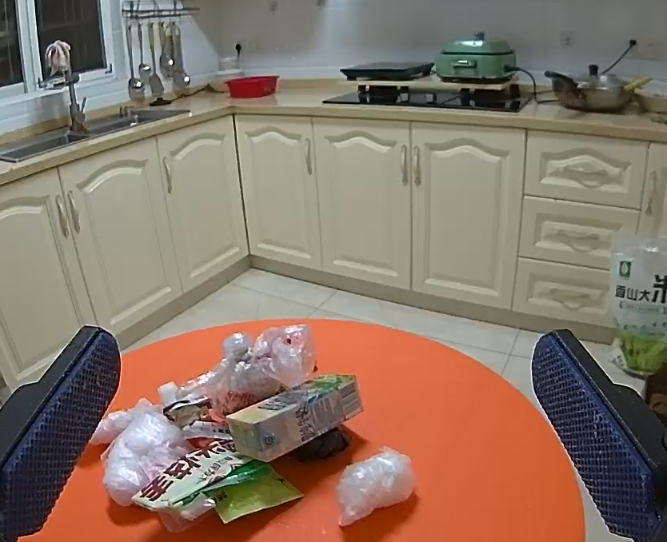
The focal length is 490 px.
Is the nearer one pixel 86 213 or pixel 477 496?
pixel 477 496

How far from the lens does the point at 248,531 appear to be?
1.228 feet

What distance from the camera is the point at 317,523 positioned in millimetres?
381

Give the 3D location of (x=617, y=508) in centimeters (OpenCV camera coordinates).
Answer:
(5.6, 4.9, 7.8)

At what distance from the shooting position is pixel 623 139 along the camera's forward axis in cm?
129.2

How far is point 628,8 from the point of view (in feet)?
4.800

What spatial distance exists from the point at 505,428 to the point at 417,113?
4.376ft

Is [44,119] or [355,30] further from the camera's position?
[355,30]

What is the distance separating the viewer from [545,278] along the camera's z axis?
1626 mm

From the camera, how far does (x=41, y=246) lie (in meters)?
1.373

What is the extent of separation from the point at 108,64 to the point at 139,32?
23.8 cm

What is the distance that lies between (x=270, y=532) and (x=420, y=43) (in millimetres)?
2063

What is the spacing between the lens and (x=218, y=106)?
6.389 feet

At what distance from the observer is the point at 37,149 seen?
143.9 centimetres

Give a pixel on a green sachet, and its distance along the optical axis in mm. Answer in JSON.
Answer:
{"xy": [253, 497], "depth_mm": 387}

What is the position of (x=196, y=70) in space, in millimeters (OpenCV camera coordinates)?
(-756, -1082, 2468)

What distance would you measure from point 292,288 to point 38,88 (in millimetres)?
1438
